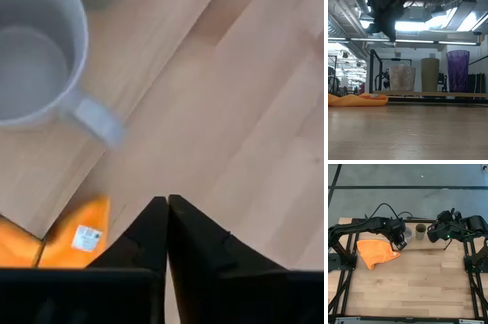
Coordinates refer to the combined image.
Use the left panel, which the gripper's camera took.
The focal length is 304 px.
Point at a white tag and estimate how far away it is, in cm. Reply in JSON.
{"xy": [84, 237], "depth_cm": 27.6}
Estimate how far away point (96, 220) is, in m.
0.28
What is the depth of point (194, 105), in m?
0.34
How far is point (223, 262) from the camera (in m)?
0.06
